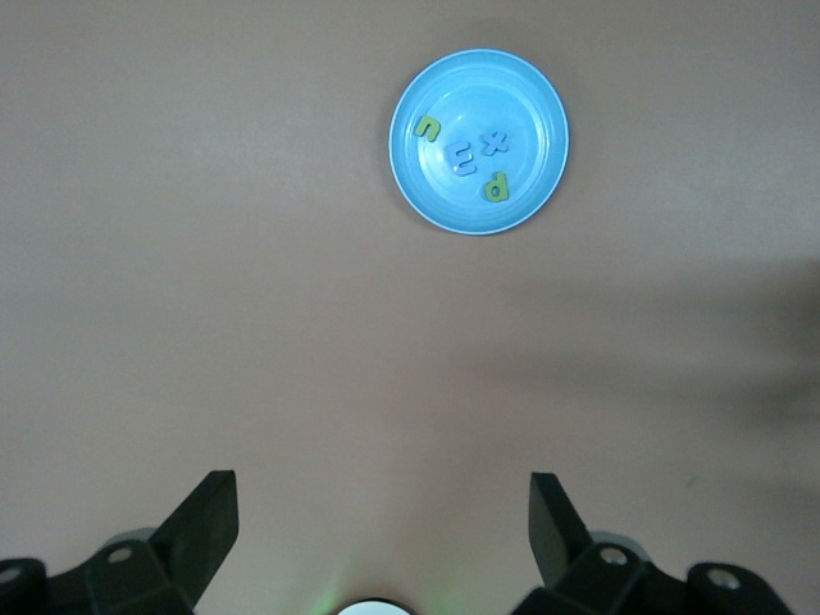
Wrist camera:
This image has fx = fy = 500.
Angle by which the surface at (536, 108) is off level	24°
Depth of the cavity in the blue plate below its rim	0.016 m
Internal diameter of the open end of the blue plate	0.187 m
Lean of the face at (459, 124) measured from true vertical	89°
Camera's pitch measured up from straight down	12°
